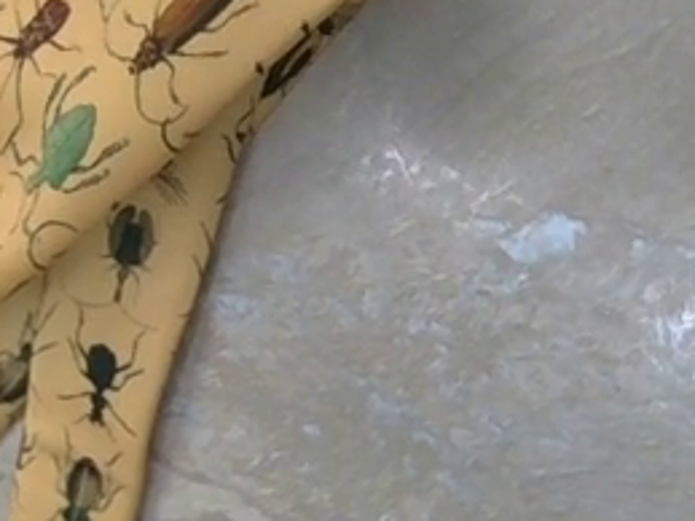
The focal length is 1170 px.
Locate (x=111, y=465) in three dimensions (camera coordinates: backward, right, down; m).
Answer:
(-0.275, -0.057, 0.049)

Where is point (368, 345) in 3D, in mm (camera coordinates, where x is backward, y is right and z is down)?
(-250, 4, 18)

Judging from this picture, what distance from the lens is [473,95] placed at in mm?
224

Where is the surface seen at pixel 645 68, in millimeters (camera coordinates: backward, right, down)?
(-212, 53, -34)

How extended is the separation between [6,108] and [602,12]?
0.114 m

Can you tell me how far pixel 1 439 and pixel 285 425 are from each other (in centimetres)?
8.0

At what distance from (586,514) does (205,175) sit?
0.107 metres

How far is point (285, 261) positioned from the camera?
0.249 metres

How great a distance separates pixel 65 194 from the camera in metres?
0.211

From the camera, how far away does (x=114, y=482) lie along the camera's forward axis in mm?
277

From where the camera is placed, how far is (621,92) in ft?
0.706

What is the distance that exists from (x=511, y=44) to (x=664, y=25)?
0.090 ft

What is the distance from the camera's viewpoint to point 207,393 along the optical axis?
0.267 m

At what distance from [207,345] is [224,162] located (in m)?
0.046

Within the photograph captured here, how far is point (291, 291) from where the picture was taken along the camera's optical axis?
25.1 cm

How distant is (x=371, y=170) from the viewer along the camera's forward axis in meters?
0.236

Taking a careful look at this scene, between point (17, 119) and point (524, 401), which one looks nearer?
point (17, 119)

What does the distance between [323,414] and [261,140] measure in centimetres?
6.3

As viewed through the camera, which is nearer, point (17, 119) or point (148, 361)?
point (17, 119)

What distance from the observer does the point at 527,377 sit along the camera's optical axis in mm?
241
